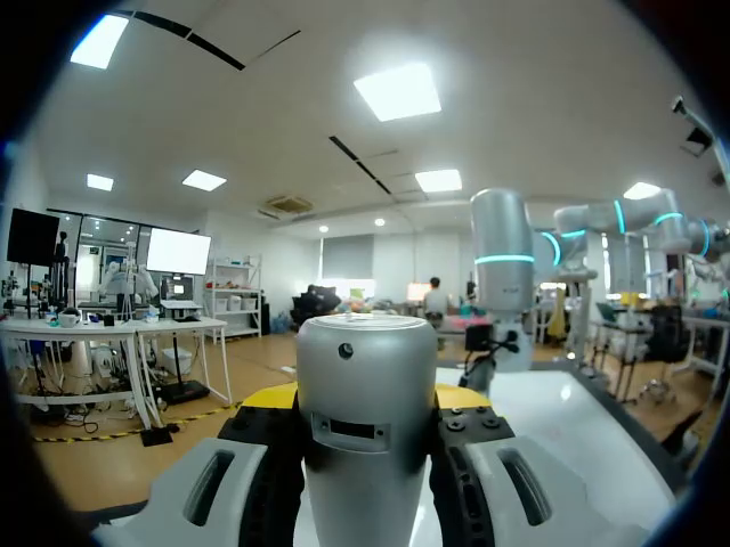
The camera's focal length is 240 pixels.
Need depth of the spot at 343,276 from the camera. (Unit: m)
5.78 metres
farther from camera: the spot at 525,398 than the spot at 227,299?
No
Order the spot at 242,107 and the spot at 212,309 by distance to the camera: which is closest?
The spot at 242,107
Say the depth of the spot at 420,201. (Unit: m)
3.99 metres
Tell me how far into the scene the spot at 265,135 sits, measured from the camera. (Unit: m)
2.05 metres
